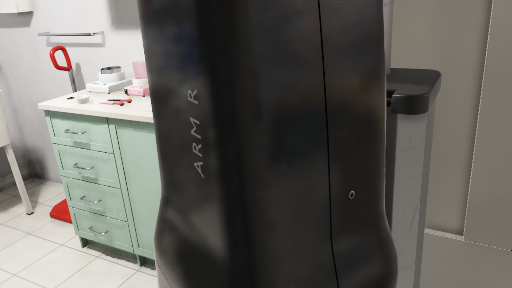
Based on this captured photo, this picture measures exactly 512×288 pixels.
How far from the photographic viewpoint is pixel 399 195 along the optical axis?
35.5 centimetres

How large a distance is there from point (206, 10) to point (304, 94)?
4.1 cm

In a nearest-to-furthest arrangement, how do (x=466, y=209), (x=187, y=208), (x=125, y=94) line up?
(x=187, y=208), (x=466, y=209), (x=125, y=94)

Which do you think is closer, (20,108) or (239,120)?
(239,120)

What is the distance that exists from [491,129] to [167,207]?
0.663 meters

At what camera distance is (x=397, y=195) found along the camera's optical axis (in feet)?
1.164

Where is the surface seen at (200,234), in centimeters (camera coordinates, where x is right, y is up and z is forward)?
(-2.1, -3.4, 16.2)

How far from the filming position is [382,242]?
0.178 m

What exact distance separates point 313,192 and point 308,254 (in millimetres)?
24

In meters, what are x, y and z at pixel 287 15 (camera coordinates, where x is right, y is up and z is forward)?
(0.009, 0.038, 0.128)

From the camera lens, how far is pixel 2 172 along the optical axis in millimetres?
3292

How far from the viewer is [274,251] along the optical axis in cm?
14.4

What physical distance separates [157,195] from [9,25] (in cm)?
191.2

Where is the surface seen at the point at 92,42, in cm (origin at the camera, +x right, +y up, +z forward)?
(-101.0, 62.7, 264.6)

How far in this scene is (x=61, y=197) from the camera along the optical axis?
3123 millimetres

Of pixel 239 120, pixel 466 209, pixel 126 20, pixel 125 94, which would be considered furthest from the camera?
pixel 126 20

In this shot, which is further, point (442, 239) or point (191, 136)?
point (442, 239)

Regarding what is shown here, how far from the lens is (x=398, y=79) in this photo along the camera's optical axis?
363mm

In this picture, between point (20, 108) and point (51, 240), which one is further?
point (20, 108)

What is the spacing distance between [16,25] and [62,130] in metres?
1.260

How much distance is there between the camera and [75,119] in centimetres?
207.8

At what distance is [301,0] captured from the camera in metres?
0.130

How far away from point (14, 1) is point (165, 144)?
3.040 m
